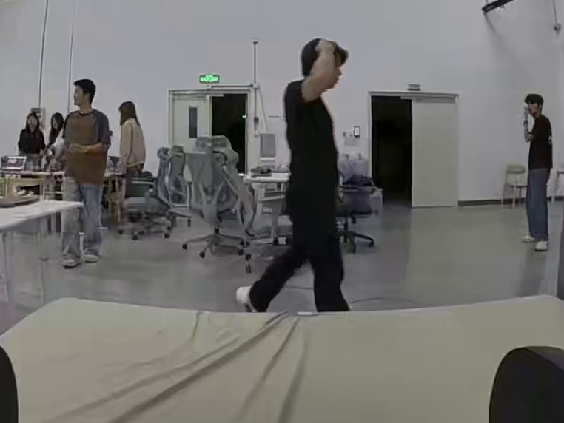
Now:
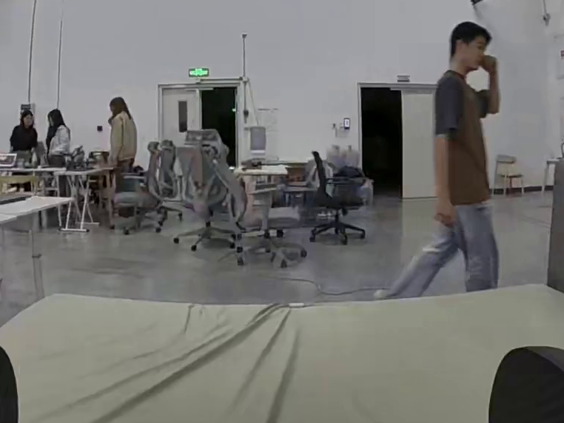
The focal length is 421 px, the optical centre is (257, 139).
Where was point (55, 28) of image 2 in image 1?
[66, 32]
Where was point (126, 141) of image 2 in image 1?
[135, 146]
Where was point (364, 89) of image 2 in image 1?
[374, 98]
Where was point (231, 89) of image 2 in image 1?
[241, 96]
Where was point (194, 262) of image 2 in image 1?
[202, 269]
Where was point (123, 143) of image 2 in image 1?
[133, 149]
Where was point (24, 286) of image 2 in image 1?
[32, 289]
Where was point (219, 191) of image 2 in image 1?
[228, 198]
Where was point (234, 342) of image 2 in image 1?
[242, 349]
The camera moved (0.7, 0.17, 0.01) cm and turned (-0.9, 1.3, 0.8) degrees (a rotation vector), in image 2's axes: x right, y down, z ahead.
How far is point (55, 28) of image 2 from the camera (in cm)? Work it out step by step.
In image 1: (66, 32)
Lens distortion: too large to triangulate
Estimated depth ~ 722.5 cm
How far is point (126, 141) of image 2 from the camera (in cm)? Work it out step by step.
In image 1: (135, 146)
Lens distortion: small
With the camera's turn undone = (135, 146) rotated by (0.9, -1.3, -0.8) degrees = (125, 141)
Parallax in x = 125 - 126 = -1 px, too small to triangulate
Estimated depth ~ 543.9 cm
